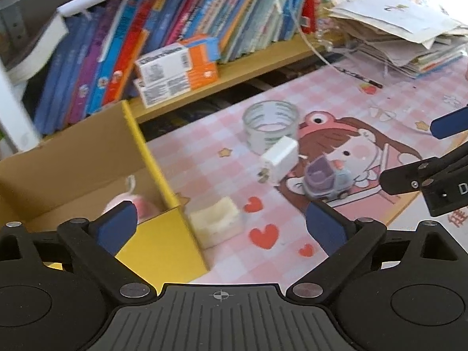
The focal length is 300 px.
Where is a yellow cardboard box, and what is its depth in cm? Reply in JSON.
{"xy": [162, 239], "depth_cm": 22.6}
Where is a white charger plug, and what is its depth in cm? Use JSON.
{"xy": [279, 162], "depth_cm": 34.7}
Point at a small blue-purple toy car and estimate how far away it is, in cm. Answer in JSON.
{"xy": [324, 182], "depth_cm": 31.3}
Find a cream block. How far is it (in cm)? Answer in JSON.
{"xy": [217, 222], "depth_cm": 29.5}
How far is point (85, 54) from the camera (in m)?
0.455
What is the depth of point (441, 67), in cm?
52.8
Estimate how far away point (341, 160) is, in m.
0.380
